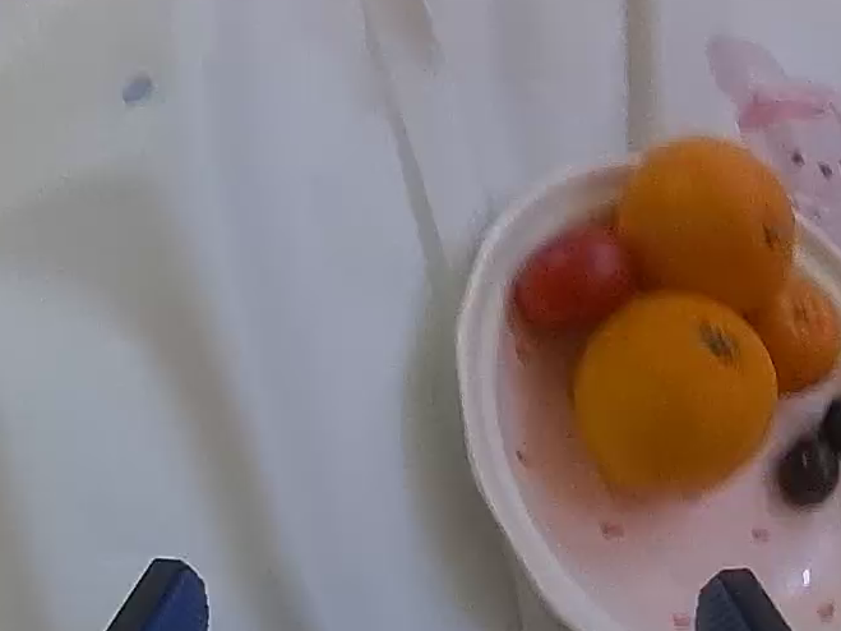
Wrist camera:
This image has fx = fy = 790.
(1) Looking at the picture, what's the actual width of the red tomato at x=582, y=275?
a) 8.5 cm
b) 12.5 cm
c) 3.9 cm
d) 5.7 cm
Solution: c) 3.9 cm
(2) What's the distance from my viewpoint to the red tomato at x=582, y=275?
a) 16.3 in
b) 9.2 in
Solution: b) 9.2 in
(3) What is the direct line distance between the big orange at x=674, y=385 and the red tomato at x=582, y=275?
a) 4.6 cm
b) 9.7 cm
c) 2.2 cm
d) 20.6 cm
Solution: a) 4.6 cm
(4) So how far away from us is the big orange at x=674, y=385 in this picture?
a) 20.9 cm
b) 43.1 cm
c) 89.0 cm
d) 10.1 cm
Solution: a) 20.9 cm
